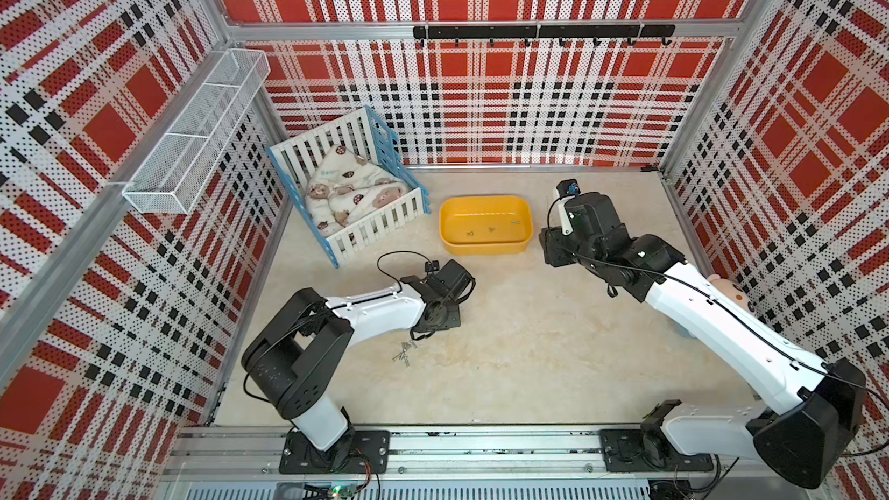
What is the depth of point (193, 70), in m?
0.827
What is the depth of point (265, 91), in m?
1.065
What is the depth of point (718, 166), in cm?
104.0
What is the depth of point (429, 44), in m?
0.969
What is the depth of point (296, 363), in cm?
46.8
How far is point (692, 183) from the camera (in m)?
1.158
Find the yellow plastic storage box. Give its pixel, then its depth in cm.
(470, 225), 108.9 cm
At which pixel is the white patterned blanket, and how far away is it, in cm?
(342, 185), 116.7 cm
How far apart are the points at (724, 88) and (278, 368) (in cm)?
115.4
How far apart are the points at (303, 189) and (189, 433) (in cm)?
61.0
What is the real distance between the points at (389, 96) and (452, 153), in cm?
27.7
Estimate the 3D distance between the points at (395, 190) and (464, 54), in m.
0.393
